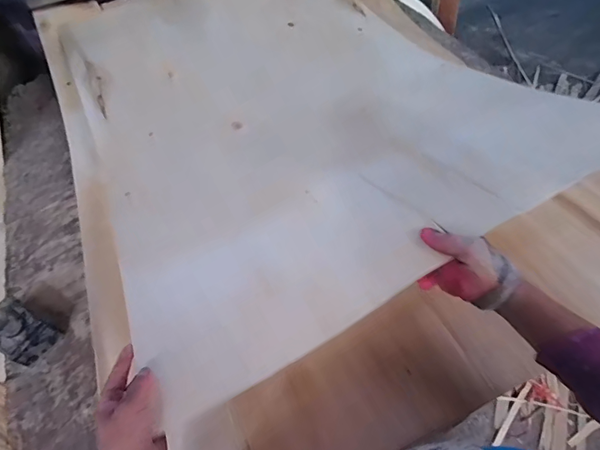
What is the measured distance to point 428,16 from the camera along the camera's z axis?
4.138ft

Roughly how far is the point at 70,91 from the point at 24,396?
763 mm

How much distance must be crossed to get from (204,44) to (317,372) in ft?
2.99

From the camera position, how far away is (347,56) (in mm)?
980

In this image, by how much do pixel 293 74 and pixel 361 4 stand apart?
0.38m

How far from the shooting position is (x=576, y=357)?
40.0 cm

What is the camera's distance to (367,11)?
111.0 centimetres

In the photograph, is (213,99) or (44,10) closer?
(213,99)

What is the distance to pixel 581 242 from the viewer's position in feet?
2.01

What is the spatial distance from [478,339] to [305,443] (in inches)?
10.86

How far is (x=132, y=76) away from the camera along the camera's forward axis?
985 millimetres

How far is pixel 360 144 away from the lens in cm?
68.1

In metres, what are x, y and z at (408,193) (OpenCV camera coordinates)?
(0.158, -0.047, 0.549)

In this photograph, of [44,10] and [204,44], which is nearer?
[204,44]

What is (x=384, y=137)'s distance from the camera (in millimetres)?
688

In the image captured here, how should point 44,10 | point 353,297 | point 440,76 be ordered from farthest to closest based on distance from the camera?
point 44,10
point 440,76
point 353,297

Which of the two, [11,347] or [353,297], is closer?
[353,297]

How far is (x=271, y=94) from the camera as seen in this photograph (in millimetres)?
913

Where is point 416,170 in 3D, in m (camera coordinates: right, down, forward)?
(0.184, -0.085, 0.589)

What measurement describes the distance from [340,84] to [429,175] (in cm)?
43.0

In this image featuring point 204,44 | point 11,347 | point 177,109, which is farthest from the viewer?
point 204,44

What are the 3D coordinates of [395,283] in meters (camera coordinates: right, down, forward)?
(0.115, 0.069, 0.454)

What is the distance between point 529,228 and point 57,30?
1.36 metres
